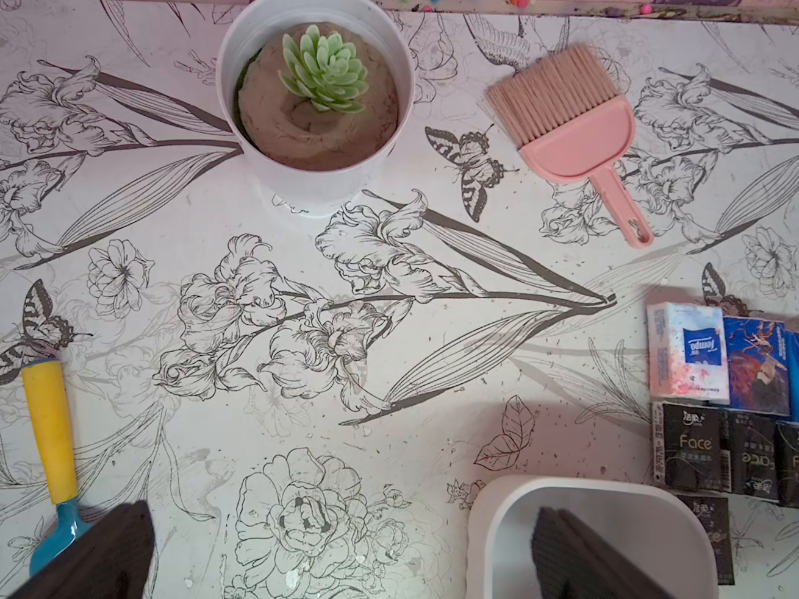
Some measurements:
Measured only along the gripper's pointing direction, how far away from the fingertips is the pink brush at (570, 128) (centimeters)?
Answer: 35.7 cm
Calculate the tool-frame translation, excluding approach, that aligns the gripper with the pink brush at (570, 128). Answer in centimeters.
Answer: 21.2 cm right and 4.6 cm up
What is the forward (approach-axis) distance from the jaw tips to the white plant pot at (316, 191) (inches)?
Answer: 9.1 in
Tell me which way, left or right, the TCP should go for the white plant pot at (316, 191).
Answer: left
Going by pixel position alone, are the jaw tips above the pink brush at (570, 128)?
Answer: no
